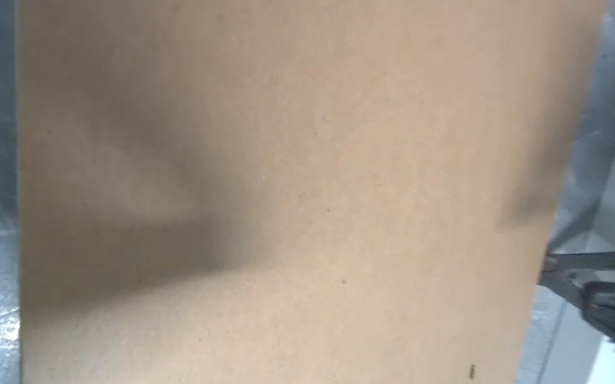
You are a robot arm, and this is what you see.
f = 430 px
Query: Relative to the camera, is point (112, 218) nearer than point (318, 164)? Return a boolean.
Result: True
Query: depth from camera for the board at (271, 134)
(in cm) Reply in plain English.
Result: 12.7 cm from the camera.
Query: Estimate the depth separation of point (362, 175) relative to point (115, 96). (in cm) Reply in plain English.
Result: It's 5.0 cm farther away.
